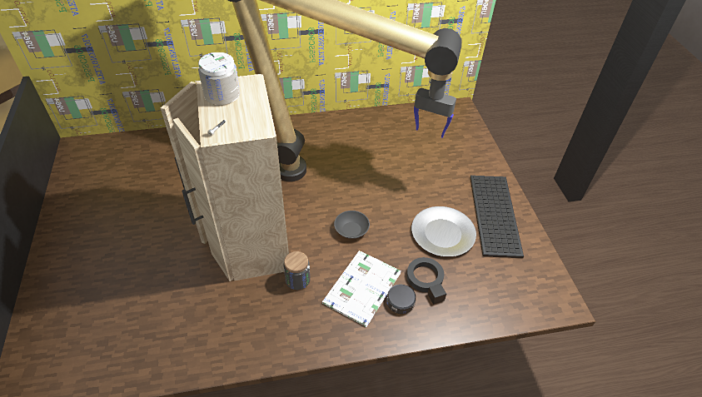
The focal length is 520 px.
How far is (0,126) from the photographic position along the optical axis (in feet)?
7.967

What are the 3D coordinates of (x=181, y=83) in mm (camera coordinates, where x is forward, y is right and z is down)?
(1937, -629, -426)

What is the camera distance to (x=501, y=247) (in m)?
1.685

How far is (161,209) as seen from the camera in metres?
1.781

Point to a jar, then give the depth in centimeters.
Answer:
[219, 78], 123.4 centimeters

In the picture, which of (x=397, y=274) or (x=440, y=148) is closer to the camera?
(x=397, y=274)

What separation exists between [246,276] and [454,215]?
0.719m

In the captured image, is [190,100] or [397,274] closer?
[190,100]

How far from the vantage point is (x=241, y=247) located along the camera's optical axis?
4.880ft

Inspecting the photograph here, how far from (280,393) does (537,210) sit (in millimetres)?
1608

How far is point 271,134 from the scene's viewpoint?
1.227 m

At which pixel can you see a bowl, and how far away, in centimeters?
(351, 224), 175.1 centimeters

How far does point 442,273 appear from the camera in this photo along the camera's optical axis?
1603 millimetres

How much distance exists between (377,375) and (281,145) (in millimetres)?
1039

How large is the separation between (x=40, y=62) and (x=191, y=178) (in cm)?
85.7

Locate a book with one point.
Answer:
(361,288)

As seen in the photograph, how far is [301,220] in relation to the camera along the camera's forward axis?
1.764 metres

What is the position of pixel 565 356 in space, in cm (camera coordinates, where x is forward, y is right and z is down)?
(221.7, 90.7, 67.1)

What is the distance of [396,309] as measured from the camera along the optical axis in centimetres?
151.4

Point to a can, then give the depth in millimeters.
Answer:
[400,299], 1526 millimeters

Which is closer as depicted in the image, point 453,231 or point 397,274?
point 397,274
